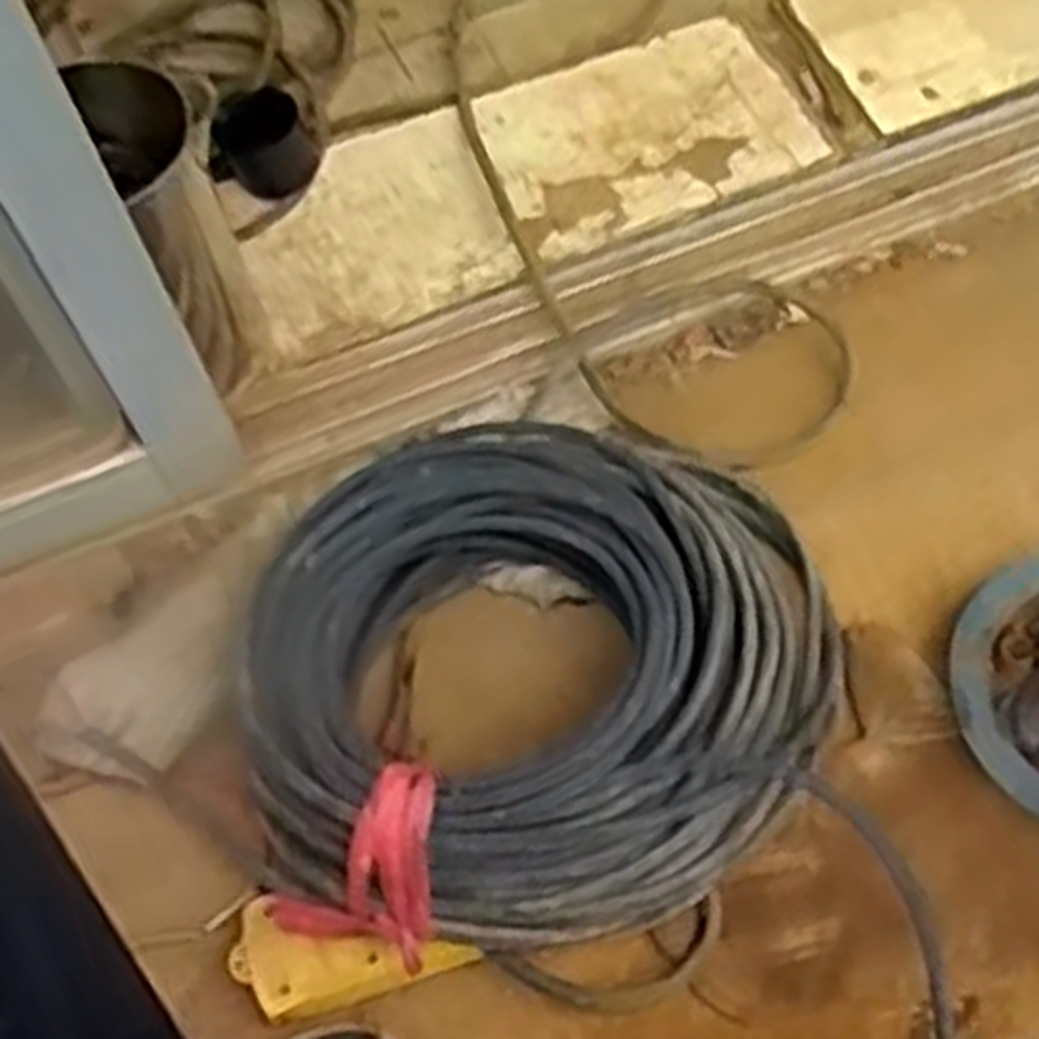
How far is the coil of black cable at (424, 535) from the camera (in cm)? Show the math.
Endpoints: (241, 684), (839, 684)
Physical span ≈ 30.9 cm
Span in the image = 839 − 241 = 598 px
Focal length ≈ 1460 px
Depth = focal length × physical span / span in the image = 1460 × 30.9 / 598 = 75.4 cm
